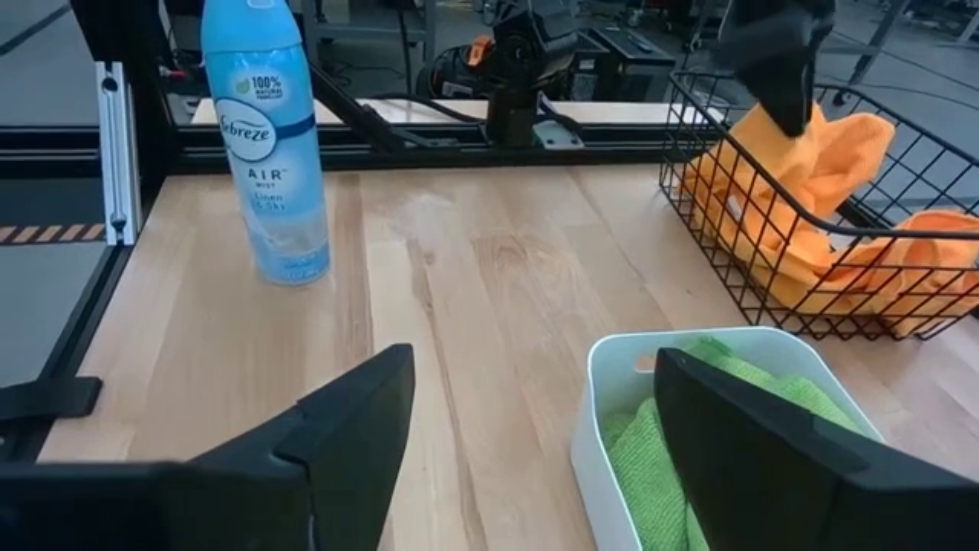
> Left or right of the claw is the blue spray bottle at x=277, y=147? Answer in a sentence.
Relative to the gripper, the blue spray bottle at x=277, y=147 is on the left.
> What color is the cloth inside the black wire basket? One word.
Orange
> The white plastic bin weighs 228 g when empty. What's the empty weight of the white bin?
228 g
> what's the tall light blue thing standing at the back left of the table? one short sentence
It's a can of Febreze Air Mist air freshener.
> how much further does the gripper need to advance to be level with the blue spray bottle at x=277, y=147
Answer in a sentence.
The axial distance from the jaws to the blue spray bottle at x=277, y=147 is 22.2 cm.
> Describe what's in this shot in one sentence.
A wooden worktop holds a blue Febreze can, a white bin with green cloth in it and a black wire basket of orange cloths, with a robot's dark gripper fingers in the foreground and another dark gripper over the basket.
